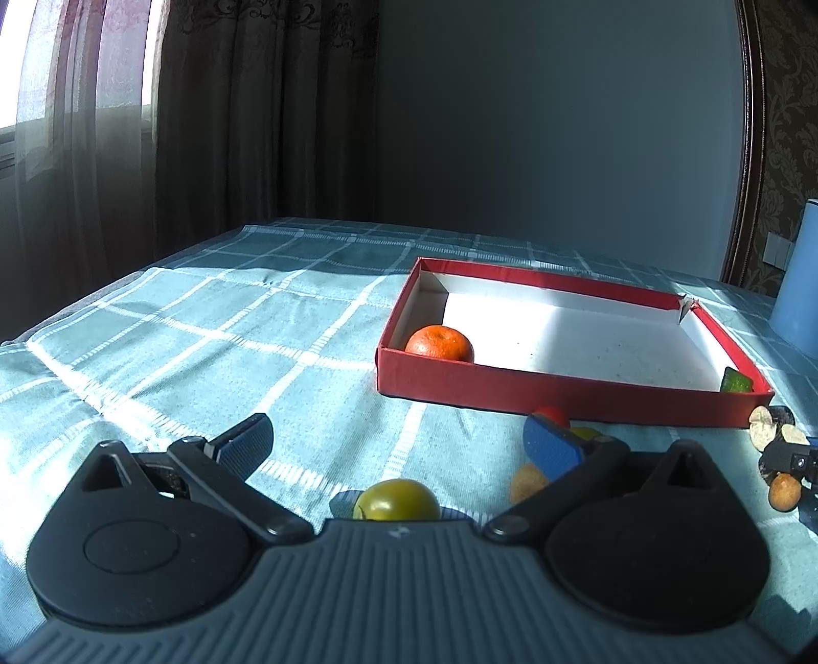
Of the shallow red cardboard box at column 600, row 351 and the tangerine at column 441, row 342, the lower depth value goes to the tangerine.
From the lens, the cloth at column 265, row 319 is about 32.4 cm away.
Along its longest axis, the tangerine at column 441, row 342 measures 3.9 cm.
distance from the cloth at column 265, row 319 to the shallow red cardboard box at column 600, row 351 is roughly 29.7 cm
